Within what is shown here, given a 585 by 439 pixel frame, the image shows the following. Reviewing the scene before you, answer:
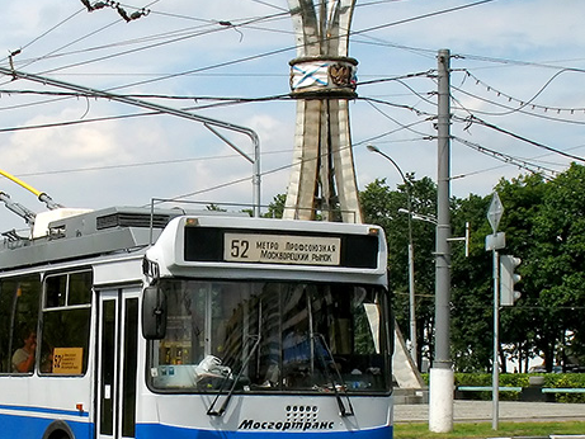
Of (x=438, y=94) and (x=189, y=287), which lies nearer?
(x=189, y=287)

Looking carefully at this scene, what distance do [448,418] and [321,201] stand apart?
60.8ft

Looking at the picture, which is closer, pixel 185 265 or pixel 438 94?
pixel 185 265

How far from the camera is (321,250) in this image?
490 inches

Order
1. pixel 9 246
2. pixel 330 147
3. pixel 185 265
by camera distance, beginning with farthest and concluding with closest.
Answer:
pixel 330 147 > pixel 9 246 > pixel 185 265

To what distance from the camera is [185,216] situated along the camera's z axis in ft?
39.1

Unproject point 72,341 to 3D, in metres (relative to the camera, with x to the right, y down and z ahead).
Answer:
(-2.05, 1.14, 13.20)

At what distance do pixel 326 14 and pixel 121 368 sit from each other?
37.6 meters

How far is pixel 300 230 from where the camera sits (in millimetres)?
12377

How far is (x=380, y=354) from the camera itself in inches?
492

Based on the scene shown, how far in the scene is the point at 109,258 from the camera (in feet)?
41.8

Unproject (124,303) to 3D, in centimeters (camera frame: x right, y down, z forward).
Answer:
(-145, 73, 1234)

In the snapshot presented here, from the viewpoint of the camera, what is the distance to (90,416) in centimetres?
1261

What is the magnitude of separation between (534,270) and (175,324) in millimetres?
68165

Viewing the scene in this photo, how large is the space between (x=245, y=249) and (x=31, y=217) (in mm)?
10797

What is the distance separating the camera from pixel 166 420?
1162cm

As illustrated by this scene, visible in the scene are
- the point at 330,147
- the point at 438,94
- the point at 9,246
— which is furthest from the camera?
the point at 330,147

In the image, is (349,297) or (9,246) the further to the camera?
(9,246)

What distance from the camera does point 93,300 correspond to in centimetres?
1295

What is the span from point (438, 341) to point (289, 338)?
20.0m

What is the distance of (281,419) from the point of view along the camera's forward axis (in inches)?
470

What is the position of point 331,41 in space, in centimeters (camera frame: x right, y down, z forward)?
(132, -603, 4860)

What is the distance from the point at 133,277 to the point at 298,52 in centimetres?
3853
